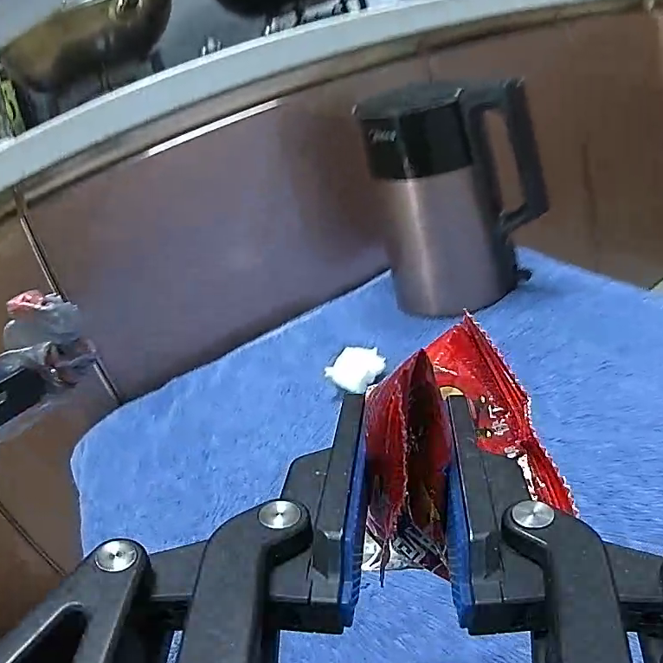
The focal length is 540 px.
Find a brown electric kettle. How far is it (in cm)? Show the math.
Location: (451, 206)
Edges: (382, 212), (542, 176)
Size in the image = √((542 − 382)² + (212 − 176)²) = 164 px
True size ≈ 17.6 cm
Distance from the camera = focal length × true size ÷ size in the image = 540 × 17.6 ÷ 164 = 58.0 cm
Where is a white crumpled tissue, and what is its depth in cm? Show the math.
Location: (356, 368)
Edges: (337, 388), (377, 349)
Size in the image = √((377 − 337)² + (388 − 349)²) = 56 px
True size ≈ 5.5 cm
Distance from the camera = focal length × true size ÷ size in the image = 540 × 5.5 ÷ 56 = 53.0 cm
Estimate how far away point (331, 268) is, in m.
0.724
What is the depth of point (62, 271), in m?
0.535
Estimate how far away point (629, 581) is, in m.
0.065
